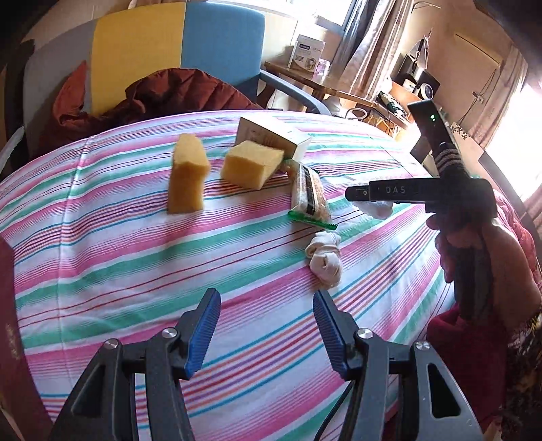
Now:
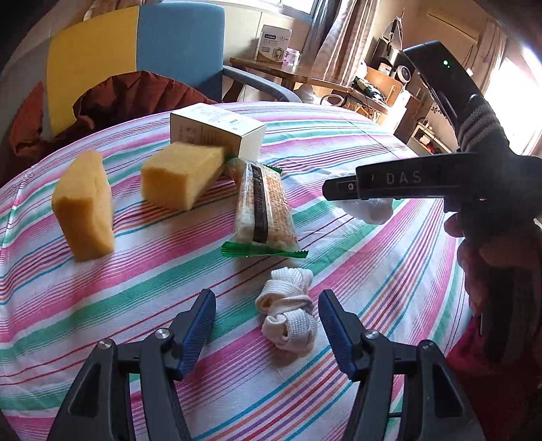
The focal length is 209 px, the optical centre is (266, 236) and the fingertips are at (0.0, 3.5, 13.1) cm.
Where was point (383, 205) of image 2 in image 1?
[386, 207]
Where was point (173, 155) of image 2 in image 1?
[249, 150]
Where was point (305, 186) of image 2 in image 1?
[334, 185]
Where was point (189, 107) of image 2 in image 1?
[249, 112]
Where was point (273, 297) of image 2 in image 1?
[318, 246]
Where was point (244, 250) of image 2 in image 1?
[300, 218]
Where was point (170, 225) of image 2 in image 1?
[244, 197]
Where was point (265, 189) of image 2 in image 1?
[312, 183]
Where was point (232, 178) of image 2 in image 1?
[285, 173]
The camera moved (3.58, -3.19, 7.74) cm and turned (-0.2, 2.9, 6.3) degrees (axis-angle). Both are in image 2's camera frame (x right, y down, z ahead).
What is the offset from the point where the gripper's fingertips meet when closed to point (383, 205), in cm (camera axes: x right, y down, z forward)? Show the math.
Match in image 1: (386, 207)
Lens distortion: too large to triangulate
Estimated depth ≈ 14.6 cm
Right of the camera ≈ 9.3 cm
Down from the camera ≈ -2.5 cm
Offset = (right, down, depth) - fingertips = (9.3, -2.5, 14.6) - (0.0, 3.5, 13.1) = (9.3, -6.0, 1.5) cm
Is that point where the fingertips would close? no
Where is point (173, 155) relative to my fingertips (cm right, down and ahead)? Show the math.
Match in image 1: (249, 150)
Lens distortion: too large to triangulate
Estimated depth ≈ 15.0 cm
Right of the camera ≈ -7.7 cm
Down from the camera ≈ -6.7 cm
Offset = (right, down, depth) - fingertips = (-7.7, -6.7, 15.0) - (0.0, 3.5, 13.1) = (-7.7, -10.2, 1.9) cm
Is that point where the fingertips would close? no
